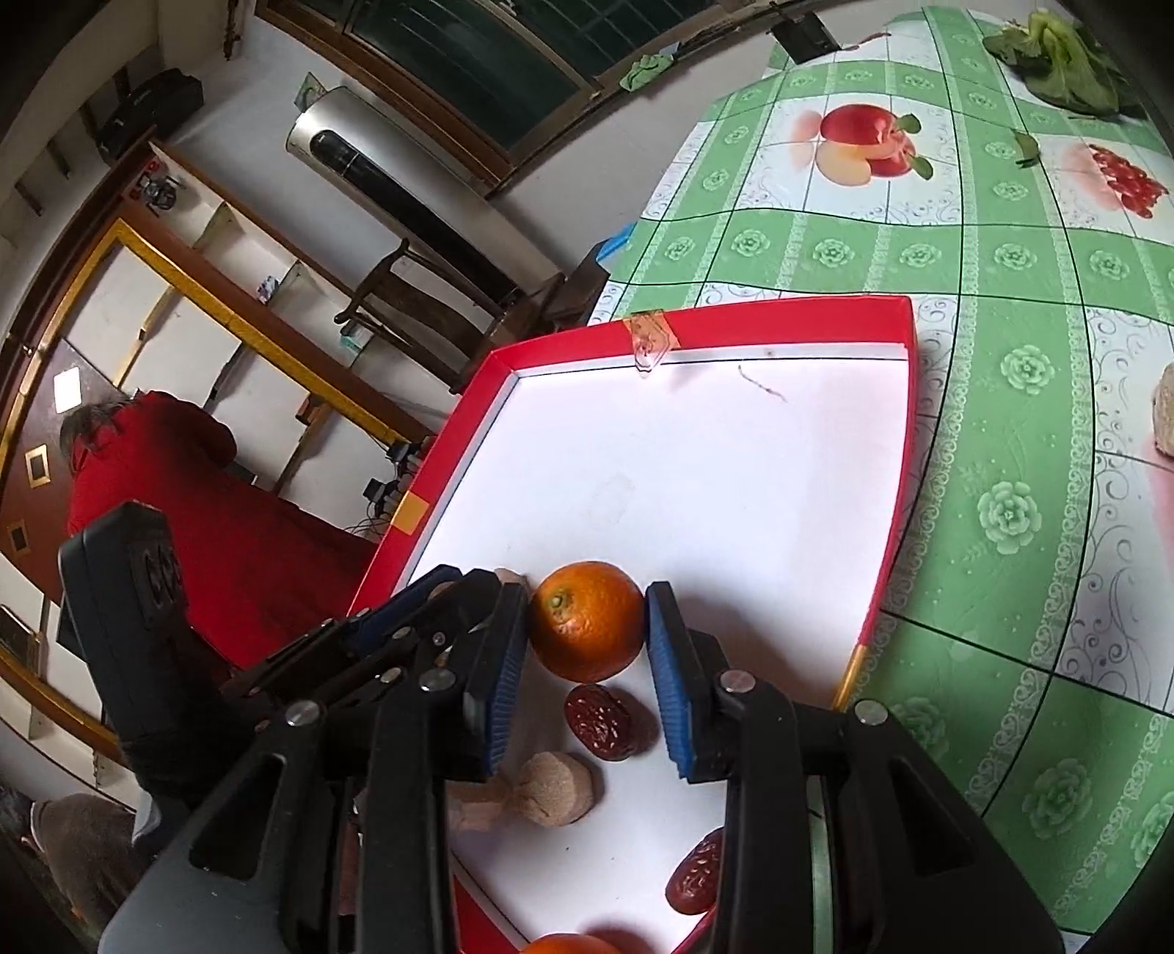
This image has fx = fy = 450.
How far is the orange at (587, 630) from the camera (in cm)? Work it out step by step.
Real span ≈ 3.1 cm
Edge pixels: (587, 561), (587, 682)
Apparent span = 682 - 561 = 121 px
Distance = focal length * real span / apparent span = 450 * 3.1 / 121 = 11.5 cm
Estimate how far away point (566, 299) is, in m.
1.268
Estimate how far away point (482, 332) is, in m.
1.659
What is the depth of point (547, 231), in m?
1.776
